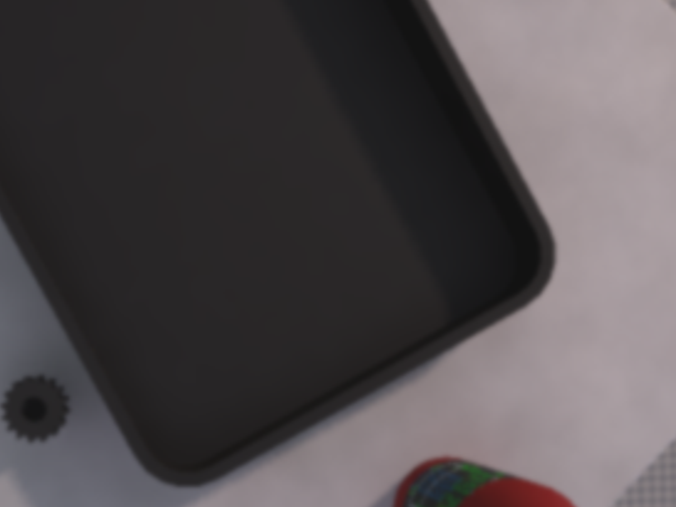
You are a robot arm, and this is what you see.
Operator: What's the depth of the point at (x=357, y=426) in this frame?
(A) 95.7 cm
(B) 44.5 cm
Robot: B
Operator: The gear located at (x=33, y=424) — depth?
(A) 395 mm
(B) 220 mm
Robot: A
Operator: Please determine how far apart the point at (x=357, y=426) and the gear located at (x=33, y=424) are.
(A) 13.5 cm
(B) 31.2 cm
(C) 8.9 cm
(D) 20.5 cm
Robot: A
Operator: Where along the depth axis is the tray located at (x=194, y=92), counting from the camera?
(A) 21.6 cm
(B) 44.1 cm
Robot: B
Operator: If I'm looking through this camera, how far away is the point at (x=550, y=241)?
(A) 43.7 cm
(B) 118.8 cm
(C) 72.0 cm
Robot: A
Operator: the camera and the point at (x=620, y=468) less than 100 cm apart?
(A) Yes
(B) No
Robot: A
